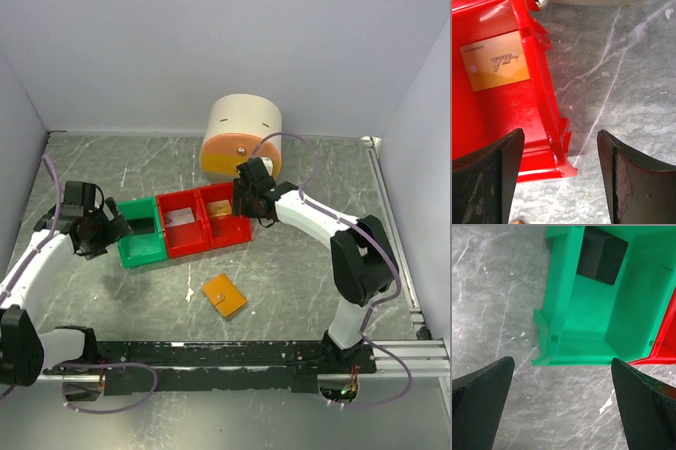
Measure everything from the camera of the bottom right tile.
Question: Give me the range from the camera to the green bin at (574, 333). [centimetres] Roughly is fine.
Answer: approximately 25 centimeters

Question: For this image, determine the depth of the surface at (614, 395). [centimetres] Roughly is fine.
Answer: approximately 33 centimeters

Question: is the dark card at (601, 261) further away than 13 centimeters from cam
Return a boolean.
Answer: true

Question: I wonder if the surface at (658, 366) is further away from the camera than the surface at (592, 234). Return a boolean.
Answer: true

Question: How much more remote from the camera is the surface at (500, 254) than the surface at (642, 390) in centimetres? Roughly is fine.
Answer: approximately 10 centimeters

